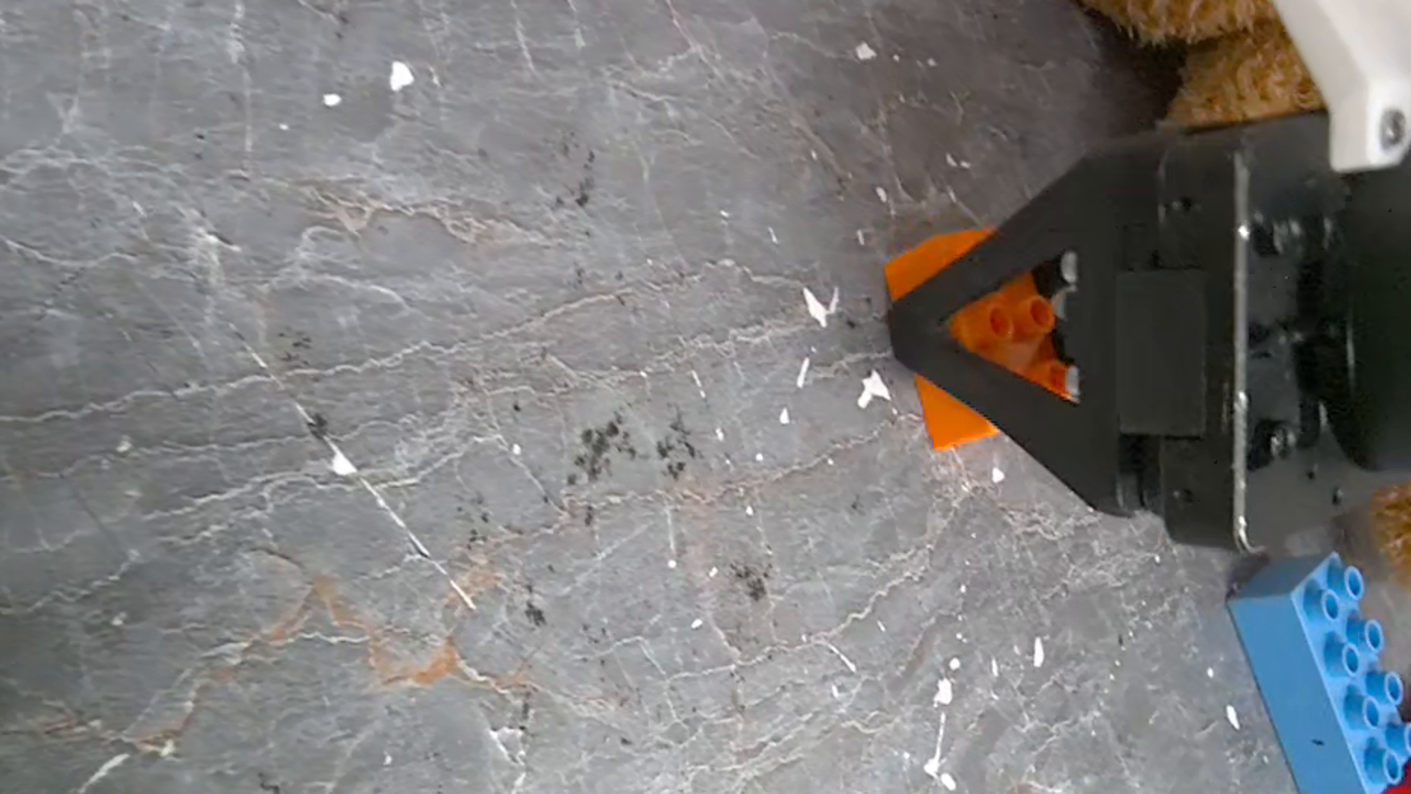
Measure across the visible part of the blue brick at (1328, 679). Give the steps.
True span ≈ 3.6 cm
Edges: (1264, 704), (1382, 659)
Span in pixels = √((1382 - 1264)² + (704 - 659)²) = 126 px
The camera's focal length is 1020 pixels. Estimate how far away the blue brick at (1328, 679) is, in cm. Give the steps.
Depth = focal length × true span / span in pixels = 1020 × 3.6 / 126 = 29.1 cm
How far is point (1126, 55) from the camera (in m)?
0.34
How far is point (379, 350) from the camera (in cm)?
20.0
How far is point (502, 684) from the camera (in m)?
0.20
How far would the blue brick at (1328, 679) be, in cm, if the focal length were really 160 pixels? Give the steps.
Depth = focal length × true span / span in pixels = 160 × 3.6 / 126 = 4.6 cm
